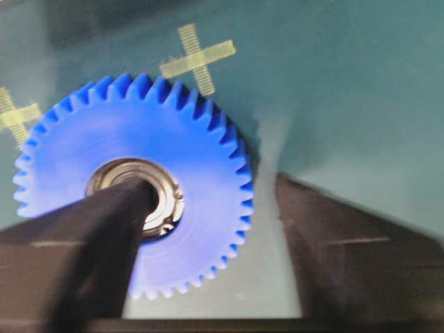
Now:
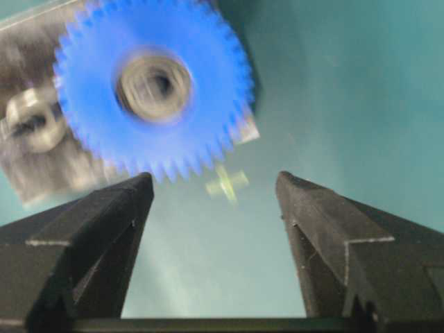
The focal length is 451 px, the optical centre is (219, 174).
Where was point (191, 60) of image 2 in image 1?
out of view
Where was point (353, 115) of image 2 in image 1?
out of view
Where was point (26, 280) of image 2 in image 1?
on the gripper
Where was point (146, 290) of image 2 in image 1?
hidden
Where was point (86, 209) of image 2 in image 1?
on the gripper
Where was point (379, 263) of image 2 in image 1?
on the gripper
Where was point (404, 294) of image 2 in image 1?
on the gripper
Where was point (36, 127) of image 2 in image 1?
out of view
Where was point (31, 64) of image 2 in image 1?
out of view
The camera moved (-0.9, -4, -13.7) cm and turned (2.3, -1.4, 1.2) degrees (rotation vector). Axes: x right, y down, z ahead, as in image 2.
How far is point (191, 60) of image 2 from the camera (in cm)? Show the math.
Match in image 1: out of view, so can't triangulate
Estimated depth ≈ 20.0 cm
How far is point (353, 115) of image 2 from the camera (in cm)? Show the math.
Match in image 1: out of view, so can't triangulate
Estimated depth ≈ 27.9 cm
